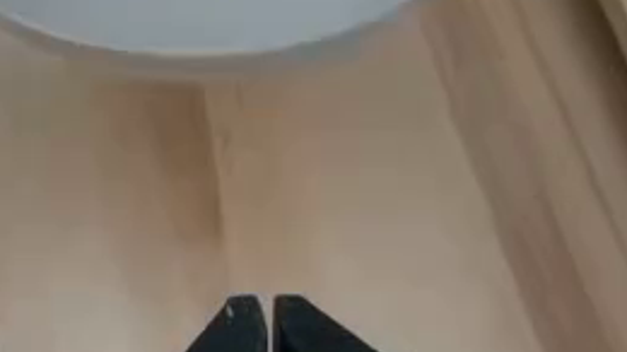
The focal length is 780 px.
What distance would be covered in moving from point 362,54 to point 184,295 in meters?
0.140

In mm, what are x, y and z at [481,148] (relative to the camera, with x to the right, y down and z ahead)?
(70, -12, 348)

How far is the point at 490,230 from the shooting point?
330 millimetres

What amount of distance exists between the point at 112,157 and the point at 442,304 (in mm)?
144

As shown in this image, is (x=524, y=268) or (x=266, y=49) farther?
(x=524, y=268)

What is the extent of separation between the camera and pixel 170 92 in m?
0.335

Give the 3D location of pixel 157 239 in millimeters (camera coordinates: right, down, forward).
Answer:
(-62, 25, 302)

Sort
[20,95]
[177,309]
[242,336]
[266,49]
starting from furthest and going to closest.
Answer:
[20,95]
[177,309]
[266,49]
[242,336]

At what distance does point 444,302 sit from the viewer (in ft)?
1.021

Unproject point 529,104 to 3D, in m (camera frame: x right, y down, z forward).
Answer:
(0.094, -0.031, 0.363)

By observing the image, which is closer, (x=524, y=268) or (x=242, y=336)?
(x=242, y=336)

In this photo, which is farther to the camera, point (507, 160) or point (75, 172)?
point (507, 160)

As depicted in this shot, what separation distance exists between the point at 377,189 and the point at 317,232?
0.033 m

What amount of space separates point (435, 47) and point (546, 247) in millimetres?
103

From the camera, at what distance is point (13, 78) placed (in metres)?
0.325

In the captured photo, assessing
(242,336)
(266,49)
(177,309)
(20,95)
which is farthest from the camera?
(20,95)

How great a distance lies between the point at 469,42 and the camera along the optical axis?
1.228ft

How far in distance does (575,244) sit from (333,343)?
0.866ft

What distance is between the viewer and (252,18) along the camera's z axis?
26.3 cm

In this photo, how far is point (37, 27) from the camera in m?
0.233

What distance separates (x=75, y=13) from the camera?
0.252 metres

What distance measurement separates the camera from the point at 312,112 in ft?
1.124
